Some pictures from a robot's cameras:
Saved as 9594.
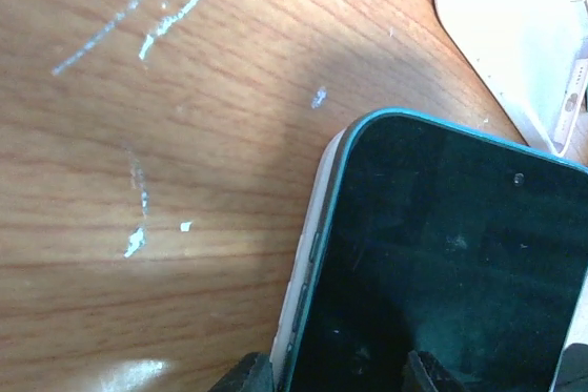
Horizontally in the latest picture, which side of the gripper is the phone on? right
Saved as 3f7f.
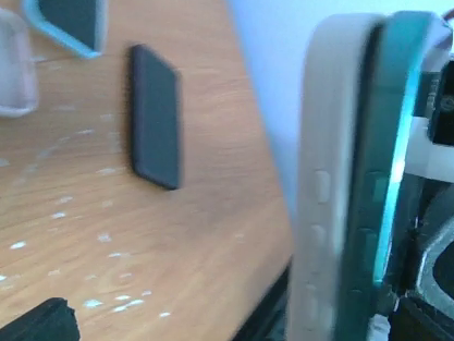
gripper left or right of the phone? right
